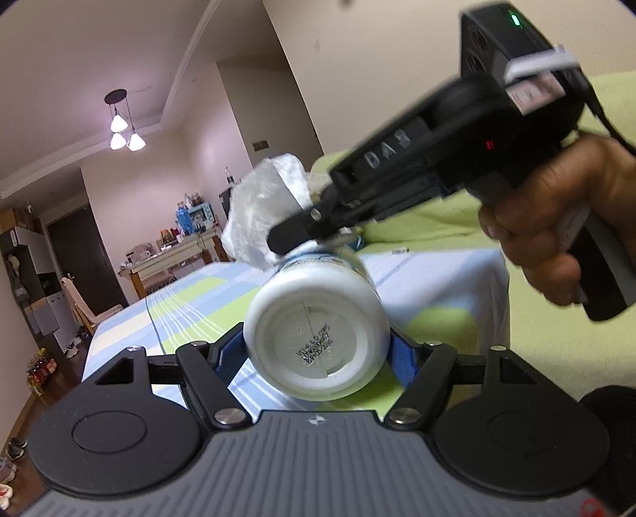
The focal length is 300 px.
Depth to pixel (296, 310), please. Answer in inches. 5.1 inches or so.
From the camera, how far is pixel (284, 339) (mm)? 132 millimeters, roughly.
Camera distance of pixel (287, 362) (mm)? 132 millimeters from the camera.
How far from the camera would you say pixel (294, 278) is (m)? That's 0.131 meters.
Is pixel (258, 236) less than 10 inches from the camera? yes
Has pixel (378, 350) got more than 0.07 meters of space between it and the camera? yes
